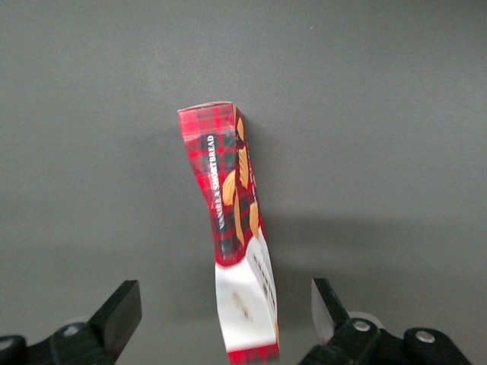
Measured at the fingertips, my distance to the box near <232, 205> is 7 cm.
